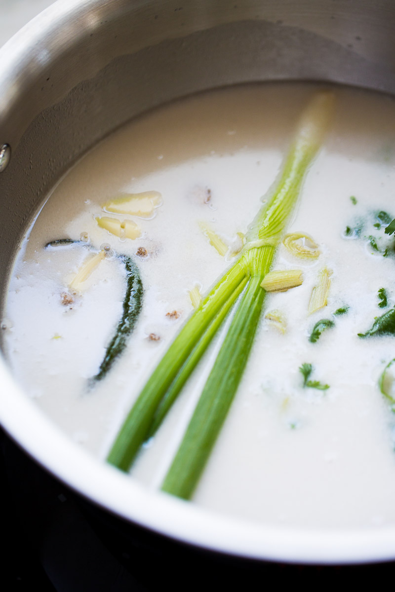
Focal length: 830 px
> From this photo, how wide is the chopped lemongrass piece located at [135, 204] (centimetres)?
1 centimetre
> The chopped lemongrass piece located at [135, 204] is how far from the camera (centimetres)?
36 centimetres
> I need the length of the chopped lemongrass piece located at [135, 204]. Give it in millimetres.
26 millimetres
